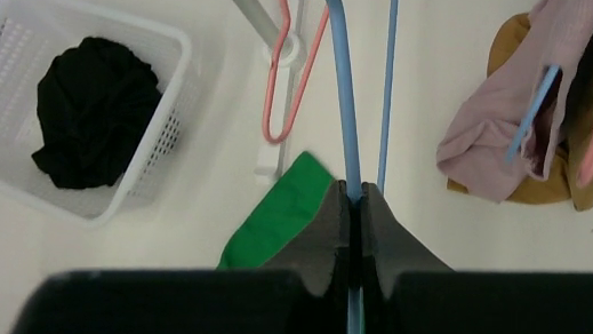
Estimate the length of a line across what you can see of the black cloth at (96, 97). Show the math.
True size ≈ 20.5 cm
Opposite edges: (55, 183), (122, 45)
Apparent size = sqrt((122 - 55)^2 + (183 - 45)^2) = 153 px
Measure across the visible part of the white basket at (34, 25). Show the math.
True size ≈ 26.9 cm
Opposite edges: (54, 213), (105, 9)
Apparent size = sqrt((105 - 54)^2 + (213 - 9)^2) = 210 px
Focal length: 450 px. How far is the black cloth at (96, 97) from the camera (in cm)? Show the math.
Depth = focal length * true size / apparent size = 450 * 20.5 / 153 = 60.3 cm
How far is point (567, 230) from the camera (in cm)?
49.3
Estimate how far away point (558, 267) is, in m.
0.484
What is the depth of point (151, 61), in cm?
65.1
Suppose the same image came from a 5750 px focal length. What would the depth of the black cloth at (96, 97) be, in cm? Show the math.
Depth = focal length * true size / apparent size = 5750 * 20.5 / 153 = 770.4 cm
